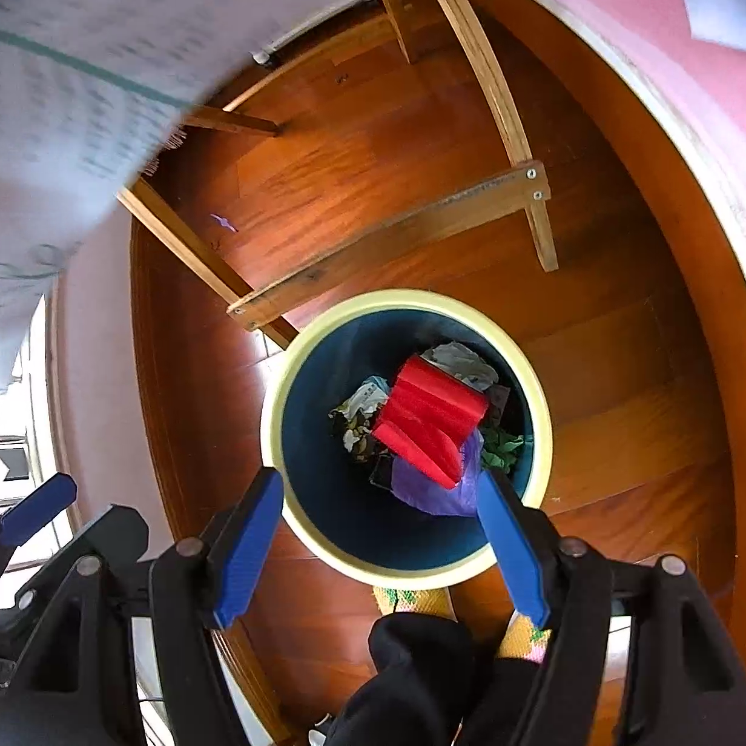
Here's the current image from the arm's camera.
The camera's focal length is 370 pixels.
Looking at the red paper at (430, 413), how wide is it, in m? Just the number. 0.083
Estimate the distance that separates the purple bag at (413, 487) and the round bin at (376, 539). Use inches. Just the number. 2.4
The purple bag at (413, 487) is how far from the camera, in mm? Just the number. 344
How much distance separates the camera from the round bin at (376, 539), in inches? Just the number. 12.8
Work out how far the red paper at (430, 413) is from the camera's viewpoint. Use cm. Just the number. 34.3
